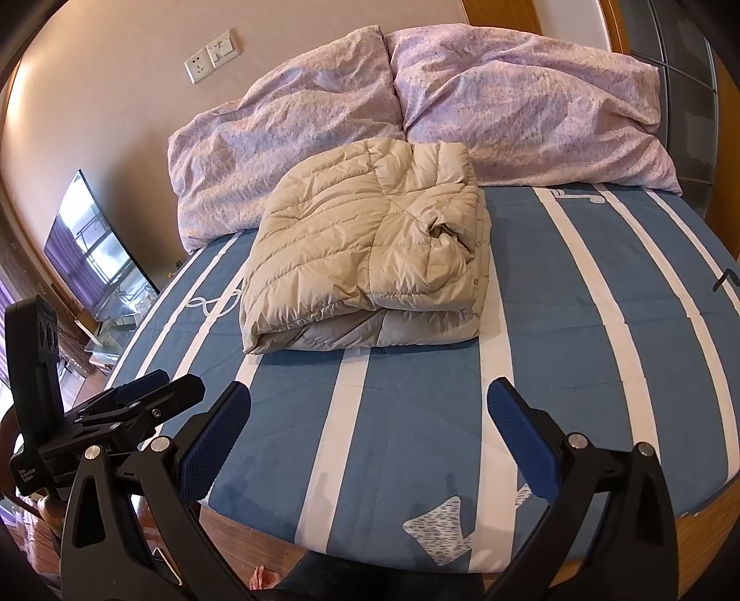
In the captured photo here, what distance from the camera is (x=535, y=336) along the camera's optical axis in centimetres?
21.7

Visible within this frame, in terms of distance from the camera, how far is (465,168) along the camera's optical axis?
288 mm

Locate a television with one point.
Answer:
(92, 249)

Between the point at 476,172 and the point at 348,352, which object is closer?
the point at 348,352

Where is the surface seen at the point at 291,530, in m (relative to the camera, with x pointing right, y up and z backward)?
(-0.059, -0.177, -0.159)

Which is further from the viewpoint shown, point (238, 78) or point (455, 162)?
point (238, 78)

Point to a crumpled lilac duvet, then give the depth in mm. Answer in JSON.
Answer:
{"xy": [508, 101], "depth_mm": 334}

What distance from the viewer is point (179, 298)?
504 mm

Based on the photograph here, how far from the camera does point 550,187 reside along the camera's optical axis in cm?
38.9

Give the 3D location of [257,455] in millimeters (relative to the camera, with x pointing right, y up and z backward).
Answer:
(-100, -142, -217)

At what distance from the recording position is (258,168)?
1.740 ft

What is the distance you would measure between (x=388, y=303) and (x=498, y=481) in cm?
15.8

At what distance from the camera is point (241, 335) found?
34.7cm

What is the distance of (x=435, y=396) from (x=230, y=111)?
2.193 feet

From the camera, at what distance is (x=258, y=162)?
527 millimetres

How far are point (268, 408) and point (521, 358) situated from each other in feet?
0.773

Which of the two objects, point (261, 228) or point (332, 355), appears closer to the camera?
point (332, 355)

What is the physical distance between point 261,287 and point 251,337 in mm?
52

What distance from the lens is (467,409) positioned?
0.195 meters
